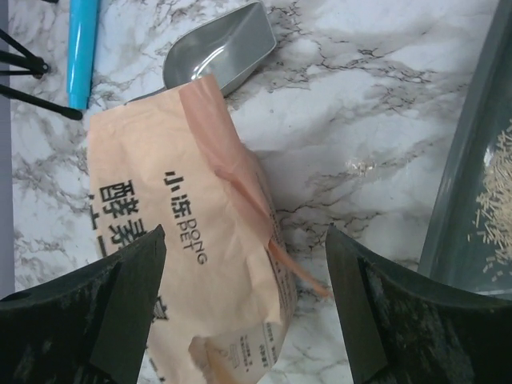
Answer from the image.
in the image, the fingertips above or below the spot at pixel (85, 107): below
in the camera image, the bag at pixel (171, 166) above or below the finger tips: above
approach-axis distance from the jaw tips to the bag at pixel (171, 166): 7.2 cm
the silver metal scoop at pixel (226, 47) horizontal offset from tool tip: 2.6 cm to the left
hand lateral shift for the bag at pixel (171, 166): 5.2 cm to the left
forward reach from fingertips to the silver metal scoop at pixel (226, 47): 26.3 cm
